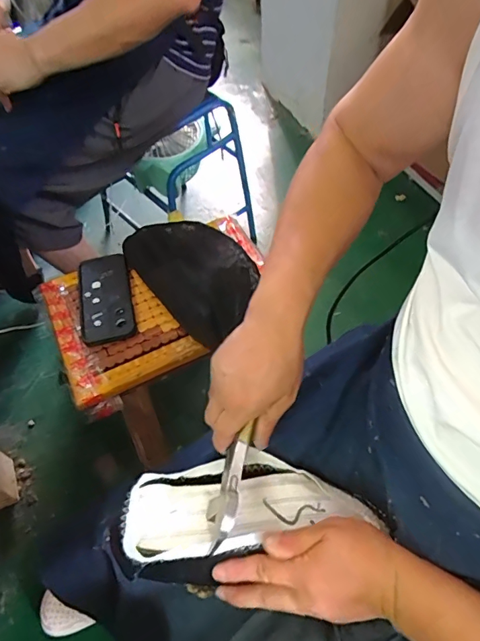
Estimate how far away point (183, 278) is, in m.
0.655
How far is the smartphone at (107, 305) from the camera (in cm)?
68.8
